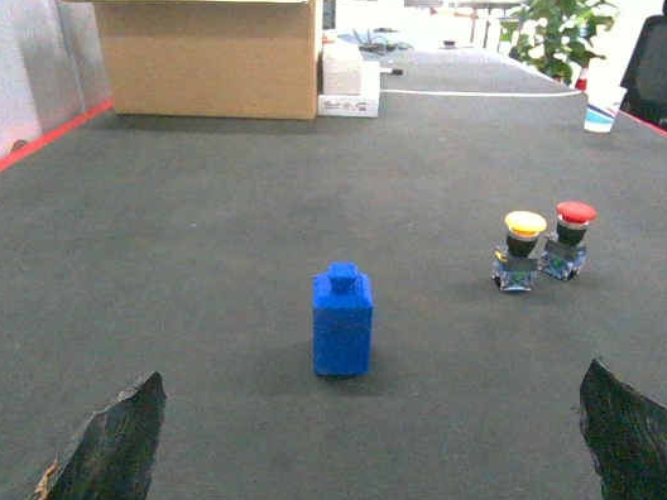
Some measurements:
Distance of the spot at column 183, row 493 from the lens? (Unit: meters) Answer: 0.319 m
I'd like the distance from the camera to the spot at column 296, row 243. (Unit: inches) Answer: 24.6 in
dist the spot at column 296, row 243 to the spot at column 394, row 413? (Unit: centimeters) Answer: 29.4 cm
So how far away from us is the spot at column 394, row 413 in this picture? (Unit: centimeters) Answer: 37.9 cm
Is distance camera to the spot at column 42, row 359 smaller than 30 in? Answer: Yes
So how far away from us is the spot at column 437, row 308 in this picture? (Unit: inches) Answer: 19.7 in
